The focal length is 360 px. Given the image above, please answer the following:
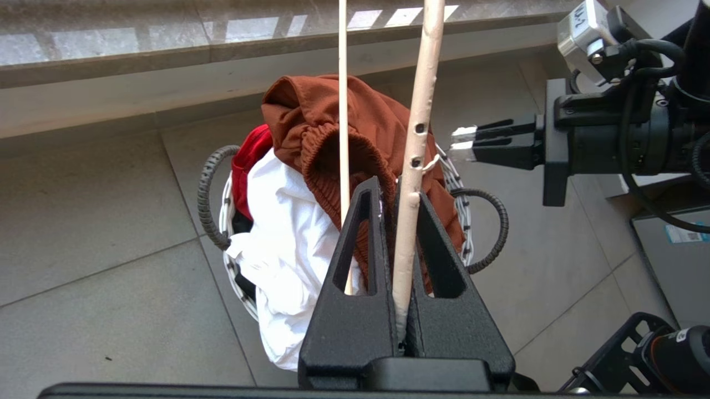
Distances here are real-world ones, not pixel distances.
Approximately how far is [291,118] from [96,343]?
1.851 ft

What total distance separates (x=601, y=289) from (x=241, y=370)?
3.933 ft

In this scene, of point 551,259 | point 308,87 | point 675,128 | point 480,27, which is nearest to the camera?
point 675,128

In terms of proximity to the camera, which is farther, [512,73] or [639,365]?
[512,73]

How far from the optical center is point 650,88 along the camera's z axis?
9.91 inches

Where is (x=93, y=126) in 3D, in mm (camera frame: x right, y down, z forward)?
(-460, -141, 634)

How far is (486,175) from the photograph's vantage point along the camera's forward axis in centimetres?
109.4

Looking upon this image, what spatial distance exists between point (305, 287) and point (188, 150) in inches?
19.53

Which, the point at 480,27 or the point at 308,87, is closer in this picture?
the point at 308,87

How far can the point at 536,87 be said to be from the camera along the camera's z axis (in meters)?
1.309

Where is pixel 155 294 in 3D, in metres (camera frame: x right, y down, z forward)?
(-0.372, 0.166, 0.675)

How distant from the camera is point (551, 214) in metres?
1.191

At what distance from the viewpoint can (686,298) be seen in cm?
124.2

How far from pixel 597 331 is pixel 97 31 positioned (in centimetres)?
150.1

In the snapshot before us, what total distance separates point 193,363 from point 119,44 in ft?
1.811

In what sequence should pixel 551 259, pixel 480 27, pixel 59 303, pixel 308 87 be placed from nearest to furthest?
pixel 308 87
pixel 59 303
pixel 480 27
pixel 551 259

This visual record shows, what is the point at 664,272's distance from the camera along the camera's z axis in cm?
127.8

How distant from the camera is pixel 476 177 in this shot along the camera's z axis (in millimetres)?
1075

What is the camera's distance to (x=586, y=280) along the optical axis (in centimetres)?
120.5

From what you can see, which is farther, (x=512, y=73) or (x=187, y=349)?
(x=512, y=73)

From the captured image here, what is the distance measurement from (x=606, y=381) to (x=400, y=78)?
826 mm

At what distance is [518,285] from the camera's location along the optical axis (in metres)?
1.066

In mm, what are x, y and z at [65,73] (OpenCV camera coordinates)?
(-377, -173, 469)
